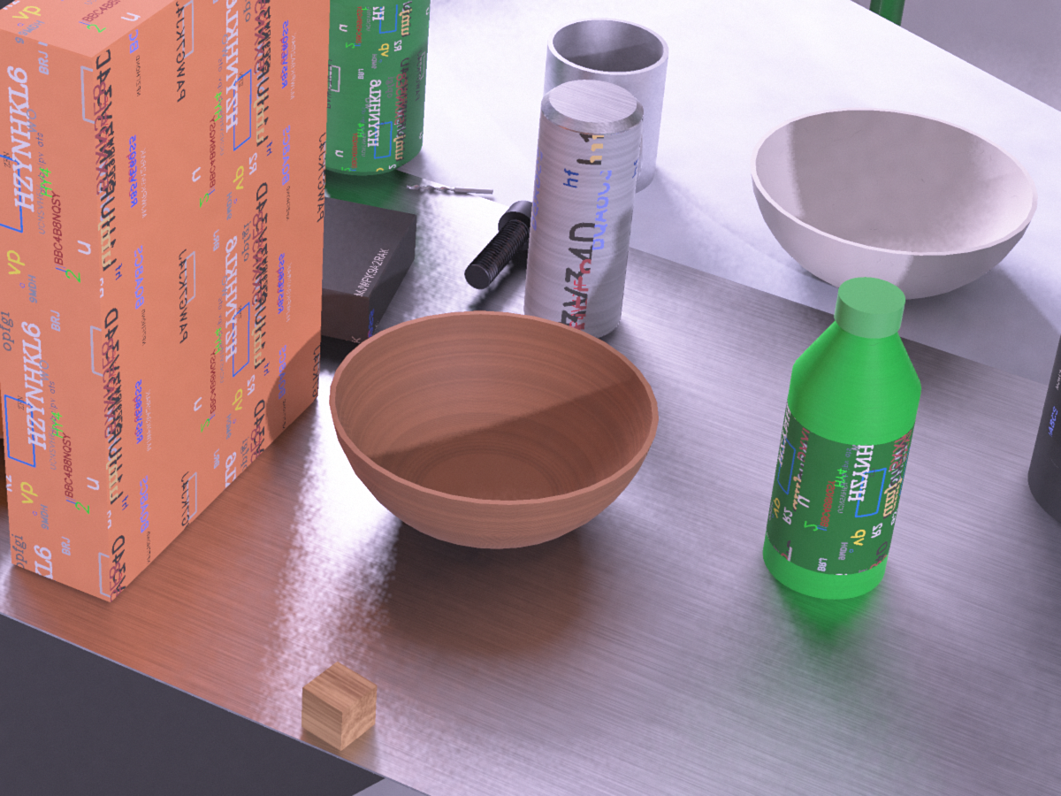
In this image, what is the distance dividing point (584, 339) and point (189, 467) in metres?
0.208

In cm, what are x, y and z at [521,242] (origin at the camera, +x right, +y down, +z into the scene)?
(-0.5, -8.6, 138.3)

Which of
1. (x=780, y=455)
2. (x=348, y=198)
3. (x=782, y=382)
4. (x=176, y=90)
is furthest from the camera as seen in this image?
(x=348, y=198)

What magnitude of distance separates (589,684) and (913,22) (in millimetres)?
2528

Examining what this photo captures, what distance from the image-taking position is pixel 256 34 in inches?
42.82

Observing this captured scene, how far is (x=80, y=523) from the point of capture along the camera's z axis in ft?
3.645

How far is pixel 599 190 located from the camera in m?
1.272

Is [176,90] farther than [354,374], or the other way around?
[354,374]

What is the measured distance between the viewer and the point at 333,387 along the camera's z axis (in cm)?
117.9

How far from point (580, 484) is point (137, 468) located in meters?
0.225

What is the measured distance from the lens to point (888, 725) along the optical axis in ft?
3.614

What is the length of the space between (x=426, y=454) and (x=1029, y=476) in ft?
0.999

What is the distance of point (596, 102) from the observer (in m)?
1.270

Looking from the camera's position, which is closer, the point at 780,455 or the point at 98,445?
the point at 98,445

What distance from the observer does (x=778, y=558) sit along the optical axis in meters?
1.173

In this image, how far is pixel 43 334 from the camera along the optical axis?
3.478ft

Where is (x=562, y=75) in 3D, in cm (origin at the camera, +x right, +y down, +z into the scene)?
(1.8, -18.4, 142.2)
